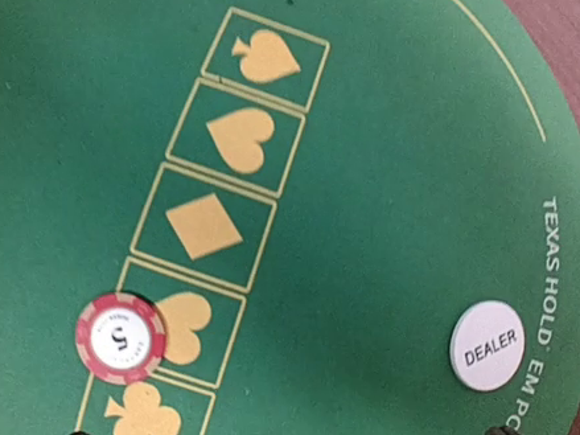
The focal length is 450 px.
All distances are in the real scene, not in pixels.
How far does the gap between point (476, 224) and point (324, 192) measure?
0.279 ft

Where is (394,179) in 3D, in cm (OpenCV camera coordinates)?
(5.2, -1.9, 21.8)

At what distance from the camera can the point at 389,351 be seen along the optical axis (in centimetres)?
20.3

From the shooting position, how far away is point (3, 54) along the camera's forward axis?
18.8 centimetres

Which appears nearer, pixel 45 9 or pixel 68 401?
pixel 68 401

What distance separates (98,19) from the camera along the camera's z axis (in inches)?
7.93

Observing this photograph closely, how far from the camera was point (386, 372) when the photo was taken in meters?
0.20

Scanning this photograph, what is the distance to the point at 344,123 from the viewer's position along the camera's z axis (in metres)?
0.22

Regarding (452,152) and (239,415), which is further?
(452,152)

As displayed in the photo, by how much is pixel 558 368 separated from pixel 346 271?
0.481 feet

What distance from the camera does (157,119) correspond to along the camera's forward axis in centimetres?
20.0

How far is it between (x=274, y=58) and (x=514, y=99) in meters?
0.15

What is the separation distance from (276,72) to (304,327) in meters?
0.12

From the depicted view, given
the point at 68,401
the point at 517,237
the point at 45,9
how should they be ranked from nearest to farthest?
the point at 68,401 → the point at 45,9 → the point at 517,237

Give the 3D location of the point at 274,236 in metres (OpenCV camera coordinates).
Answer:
(-0.007, 0.008, 0.202)

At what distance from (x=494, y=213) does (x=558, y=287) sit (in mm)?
63

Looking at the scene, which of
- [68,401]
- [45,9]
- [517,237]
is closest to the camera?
[68,401]

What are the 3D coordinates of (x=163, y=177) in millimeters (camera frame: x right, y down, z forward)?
(-57, -18, 196)

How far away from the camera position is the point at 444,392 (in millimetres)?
205

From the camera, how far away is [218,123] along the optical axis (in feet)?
0.67

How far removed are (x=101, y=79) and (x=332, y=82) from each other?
0.377 ft

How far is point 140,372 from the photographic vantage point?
17.8 centimetres

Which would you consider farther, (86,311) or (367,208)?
(367,208)
